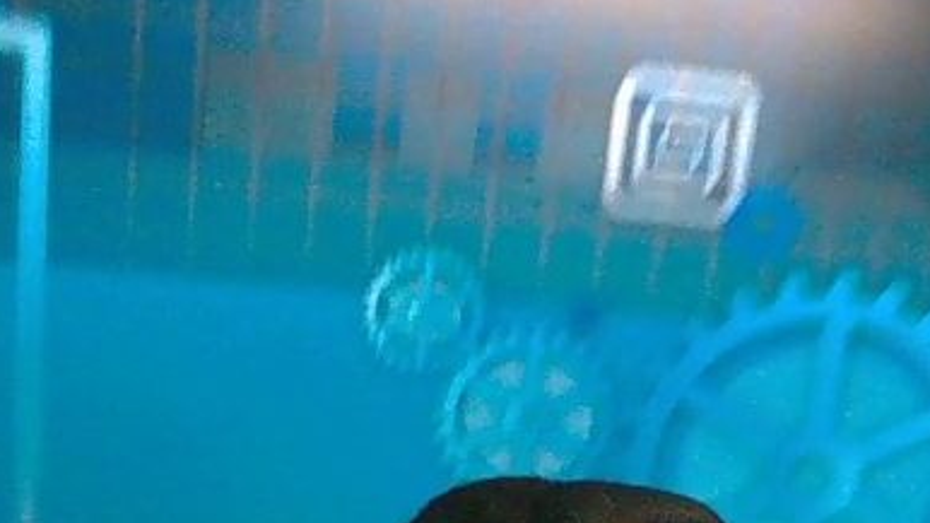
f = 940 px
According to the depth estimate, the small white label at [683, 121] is 60.4 centimetres from the camera.
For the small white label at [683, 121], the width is 9.2 centimetres.
